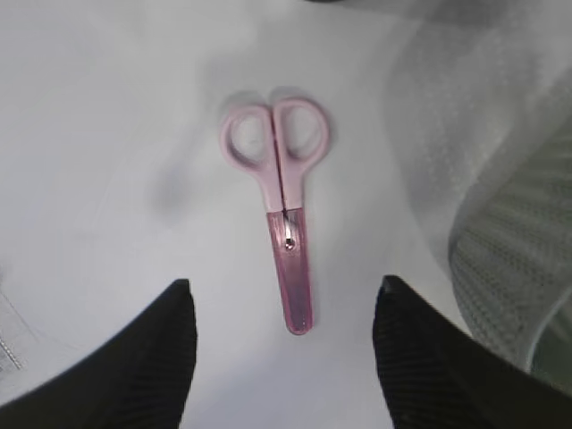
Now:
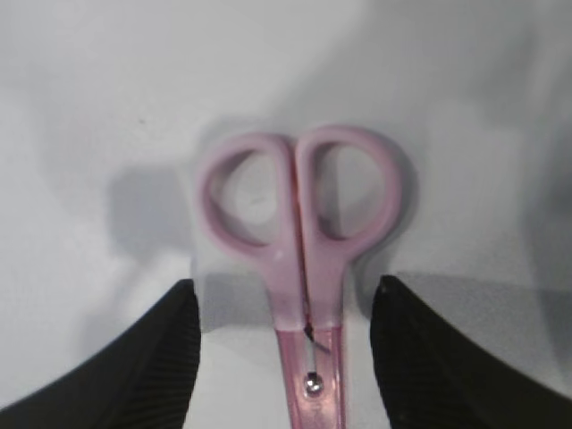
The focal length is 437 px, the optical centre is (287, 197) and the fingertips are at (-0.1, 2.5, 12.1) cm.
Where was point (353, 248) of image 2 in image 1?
[307, 163]
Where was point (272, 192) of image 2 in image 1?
[260, 137]
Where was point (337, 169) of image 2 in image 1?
[294, 125]
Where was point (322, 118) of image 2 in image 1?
[286, 93]
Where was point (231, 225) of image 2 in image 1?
[239, 154]
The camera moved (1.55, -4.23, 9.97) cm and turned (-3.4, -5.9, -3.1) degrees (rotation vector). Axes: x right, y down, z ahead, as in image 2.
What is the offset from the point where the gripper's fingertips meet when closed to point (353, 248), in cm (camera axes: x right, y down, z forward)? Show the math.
Match in image 1: (307, 163)
Lens distortion: small
Without the rotation = (307, 163) rotated by (3.4, 5.9, 3.1) degrees = (355, 139)
Shift in y = 139 - 248 = -109 px
Pixels from centre = 139 - 197 = -58 px
Depth = (focal length * move down - pixels from centre * move ahead) / shift = (437 * (-4.23) - (-58) * 9.97) / (-109) = (-1848.51 - (-578.26)) / (-109) = -1270.25 / (-109) = 11.7 cm
Right of the camera = (x - centre x) * depth / focal length = (353 - 287) * 11.7 / 437 = 1.8 cm
Down from the camera = (y - centre y) * depth / focal length = (248 - 197) * 11.7 / 437 = 1.4 cm
Offset = (right, down, depth) - fingertips = (1.8, 1.4, 11.7) - (-0.1, 2.5, 12.1) = (1.9, -1.1, -0.4) cm
Is that point where the fingertips would close? maybe
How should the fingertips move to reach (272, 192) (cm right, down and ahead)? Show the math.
Match in image 1: (260, 137)
Lens distortion: small
Without the rotation = (260, 137) rotated by (3.4, 5.9, 3.1) degrees = (309, 110)
Shift in y = 110 - 192 = -82 px
Pixels from centre = 110 - 197 = -87 px
Depth = (focal length * move down - pixels from centre * move ahead) / shift = (437 * (-4.23) - (-87) * 9.97) / (-82) = (-1848.51 - (-867.39)) / (-82) = -981.12 / (-82) = 12.0 cm
Right of the camera = (x - centre x) * depth / focal length = (272 - 287) * 12.0 / 437 = -0.4 cm
Down from the camera = (y - centre y) * depth / focal length = (192 - 197) * 12.0 / 437 = -0.1 cm
Offset = (right, down, depth) - fingertips = (-0.4, -0.1, 12.0) - (-0.1, 2.5, 12.1) = (-0.3, -2.6, -0.1) cm
Is that point where the fingertips would close? no
